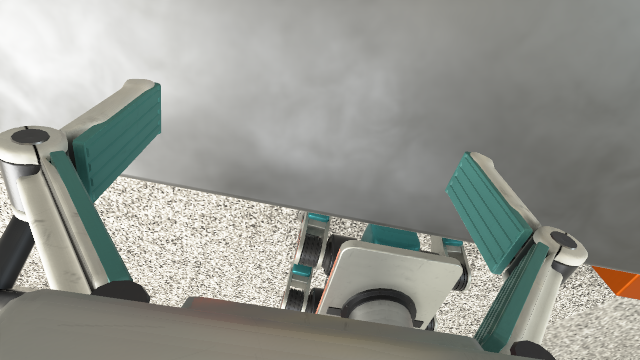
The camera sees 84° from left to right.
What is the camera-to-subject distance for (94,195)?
11.8cm

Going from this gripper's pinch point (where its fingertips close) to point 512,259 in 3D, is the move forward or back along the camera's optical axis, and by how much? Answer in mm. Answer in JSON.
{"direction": "back", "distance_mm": 32}

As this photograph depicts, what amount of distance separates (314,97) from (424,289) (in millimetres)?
686

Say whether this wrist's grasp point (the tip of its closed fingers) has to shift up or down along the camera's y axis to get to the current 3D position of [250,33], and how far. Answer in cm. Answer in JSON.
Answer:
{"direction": "up", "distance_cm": 11.3}

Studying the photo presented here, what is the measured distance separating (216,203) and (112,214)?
17.43 inches

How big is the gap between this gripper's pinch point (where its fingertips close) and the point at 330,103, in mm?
192

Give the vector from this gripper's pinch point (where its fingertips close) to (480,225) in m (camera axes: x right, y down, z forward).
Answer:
(0.070, 0.038, -0.021)

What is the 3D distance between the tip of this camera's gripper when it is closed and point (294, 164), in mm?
224

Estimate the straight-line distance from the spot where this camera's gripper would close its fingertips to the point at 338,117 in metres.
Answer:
0.197

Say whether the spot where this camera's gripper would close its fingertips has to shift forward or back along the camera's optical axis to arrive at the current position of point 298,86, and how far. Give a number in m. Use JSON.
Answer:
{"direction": "forward", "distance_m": 0.173}

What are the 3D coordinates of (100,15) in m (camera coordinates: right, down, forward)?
(-0.192, -0.144, 0.310)

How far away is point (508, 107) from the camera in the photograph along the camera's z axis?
356 mm

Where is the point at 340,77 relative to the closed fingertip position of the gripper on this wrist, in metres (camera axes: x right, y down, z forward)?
(0.022, -0.079, 0.168)

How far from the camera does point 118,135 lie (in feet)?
0.417

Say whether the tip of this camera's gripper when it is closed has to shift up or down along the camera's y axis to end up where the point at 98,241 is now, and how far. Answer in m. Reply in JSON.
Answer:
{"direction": "down", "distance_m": 0.033}

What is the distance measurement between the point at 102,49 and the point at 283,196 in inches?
9.04

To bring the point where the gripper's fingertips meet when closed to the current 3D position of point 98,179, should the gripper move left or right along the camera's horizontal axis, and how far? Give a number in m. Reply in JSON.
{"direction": "left", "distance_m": 0.072}

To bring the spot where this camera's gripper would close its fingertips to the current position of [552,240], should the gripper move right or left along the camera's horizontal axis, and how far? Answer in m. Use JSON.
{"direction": "right", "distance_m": 0.082}

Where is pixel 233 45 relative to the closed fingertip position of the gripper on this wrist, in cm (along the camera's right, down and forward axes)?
(-7.7, -10.4, 15.2)

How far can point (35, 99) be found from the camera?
0.352 meters
